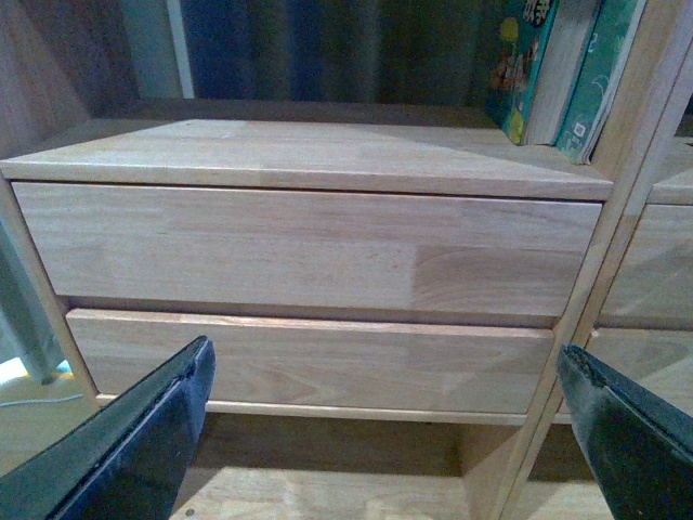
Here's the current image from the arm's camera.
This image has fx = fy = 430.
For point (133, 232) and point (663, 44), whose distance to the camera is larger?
point (133, 232)
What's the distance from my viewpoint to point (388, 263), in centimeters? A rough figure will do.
44
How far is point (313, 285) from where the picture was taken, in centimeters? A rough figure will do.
46
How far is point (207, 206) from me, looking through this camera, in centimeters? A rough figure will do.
41
